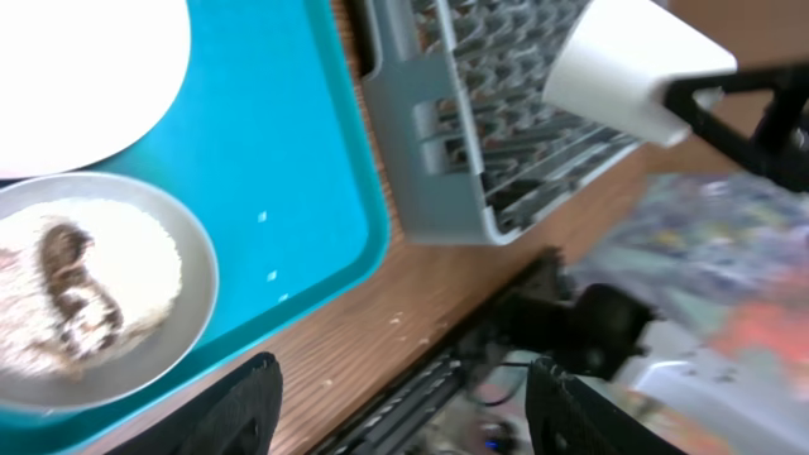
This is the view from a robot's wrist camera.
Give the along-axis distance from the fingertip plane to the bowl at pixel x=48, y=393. 0.075 m from the fingertips.
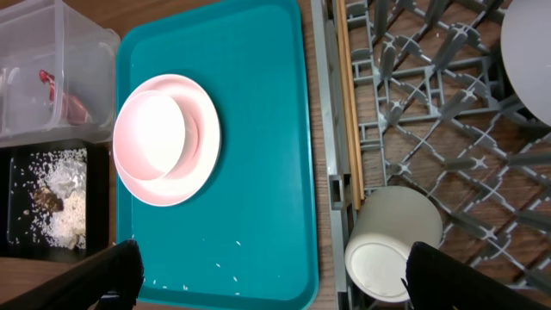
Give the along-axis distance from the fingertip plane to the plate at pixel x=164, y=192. 0.262 m from the fingertips.
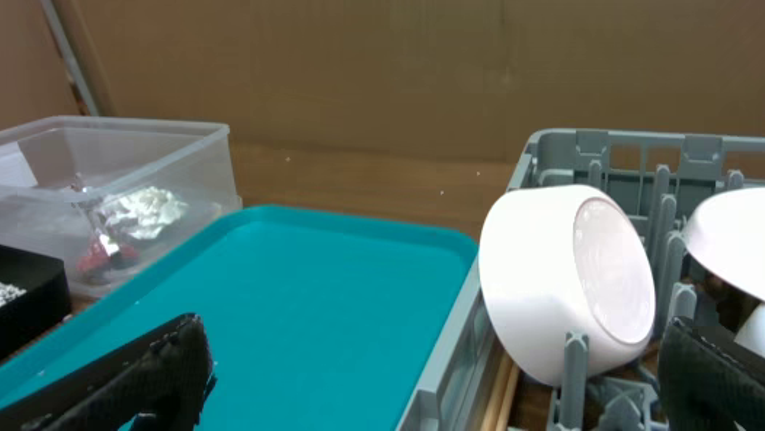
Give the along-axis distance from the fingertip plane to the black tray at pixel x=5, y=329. 0.205 m from the fingertips.
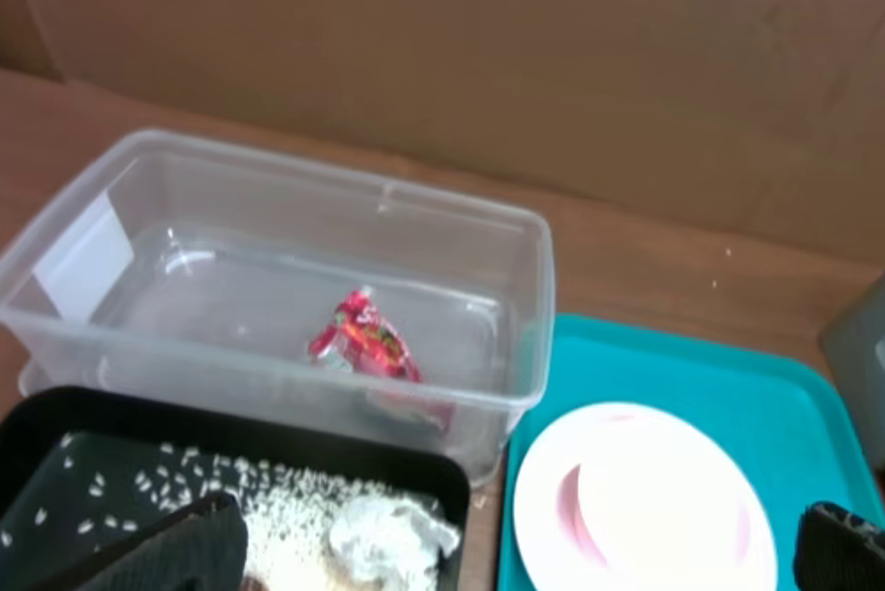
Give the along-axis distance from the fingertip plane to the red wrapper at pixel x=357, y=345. 0.306 m from the fingertips.
